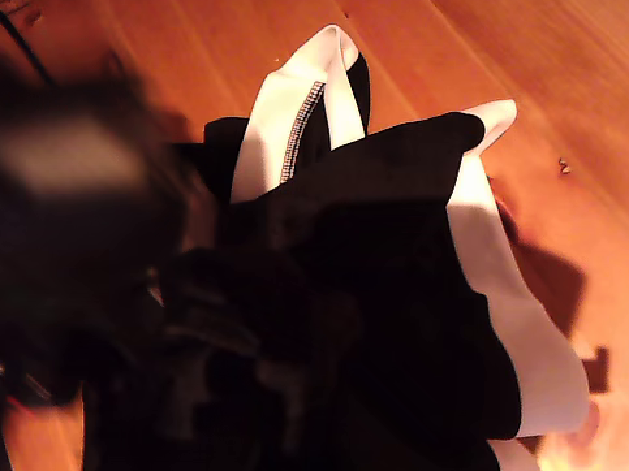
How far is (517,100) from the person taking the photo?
352 mm

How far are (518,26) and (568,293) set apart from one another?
0.540ft

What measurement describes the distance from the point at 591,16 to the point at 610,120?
0.224 ft

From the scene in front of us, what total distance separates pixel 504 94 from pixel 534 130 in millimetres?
29

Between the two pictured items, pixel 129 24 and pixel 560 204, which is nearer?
pixel 560 204

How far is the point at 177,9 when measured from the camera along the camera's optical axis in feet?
1.426

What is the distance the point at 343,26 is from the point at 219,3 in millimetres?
96

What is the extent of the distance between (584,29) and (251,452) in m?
0.349

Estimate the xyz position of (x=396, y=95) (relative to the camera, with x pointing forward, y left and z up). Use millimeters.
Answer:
(370, -50, 86)

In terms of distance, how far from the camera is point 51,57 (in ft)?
1.481

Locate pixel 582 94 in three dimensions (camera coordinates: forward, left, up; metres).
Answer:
(0.345, -0.150, 0.079)

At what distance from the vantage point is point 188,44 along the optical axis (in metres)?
0.422

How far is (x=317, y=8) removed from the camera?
406 millimetres

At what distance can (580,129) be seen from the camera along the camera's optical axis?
0.338 m

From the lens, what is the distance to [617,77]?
343mm

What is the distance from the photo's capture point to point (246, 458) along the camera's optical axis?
8.8 centimetres

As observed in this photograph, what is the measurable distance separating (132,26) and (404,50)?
204 mm

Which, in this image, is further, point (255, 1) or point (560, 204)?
point (255, 1)

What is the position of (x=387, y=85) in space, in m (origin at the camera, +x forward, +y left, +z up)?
(0.374, -0.045, 0.093)

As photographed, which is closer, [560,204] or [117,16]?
[560,204]

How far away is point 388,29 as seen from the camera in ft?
1.270
